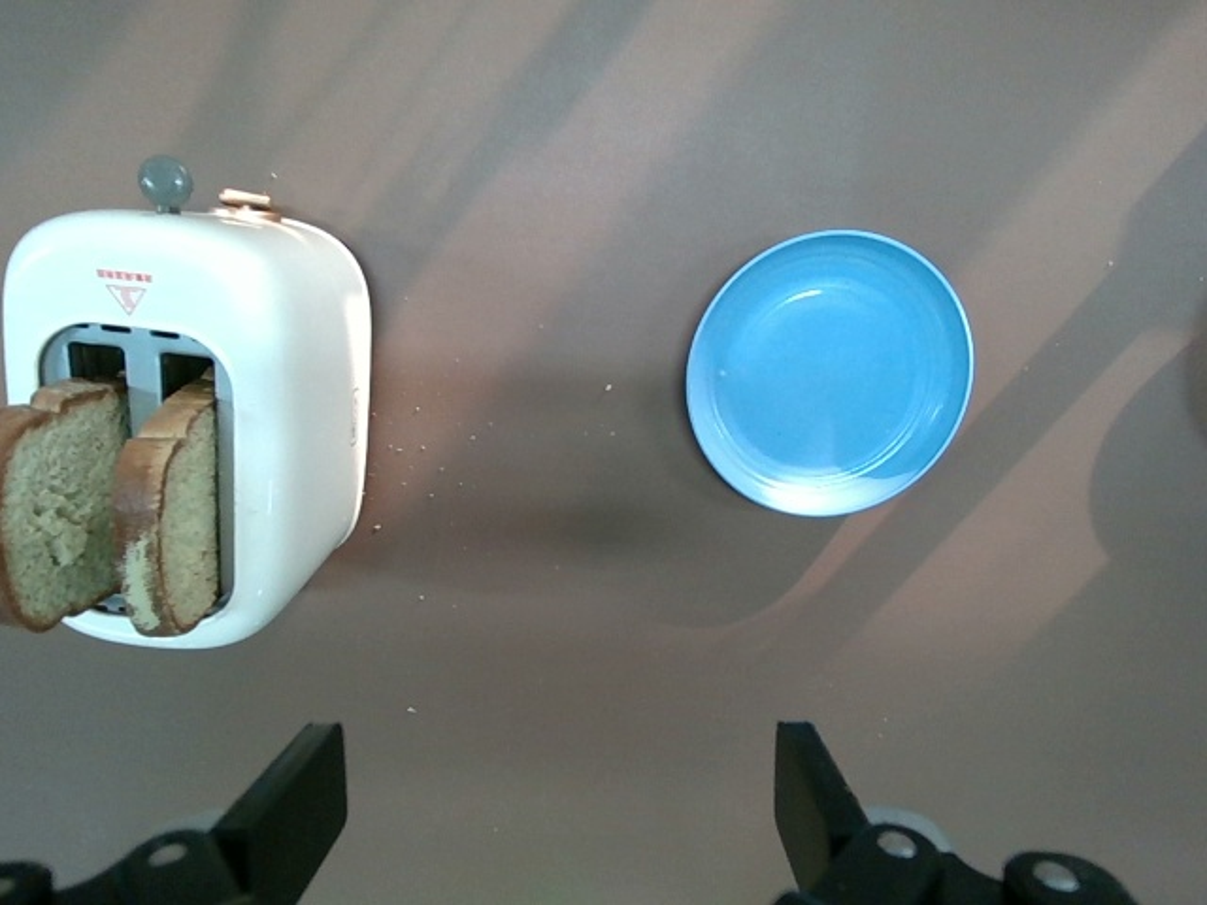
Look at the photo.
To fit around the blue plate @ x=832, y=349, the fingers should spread 198 mm.
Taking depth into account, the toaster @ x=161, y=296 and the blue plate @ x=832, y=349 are 406 mm apart.
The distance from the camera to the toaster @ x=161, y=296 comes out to 332 mm.
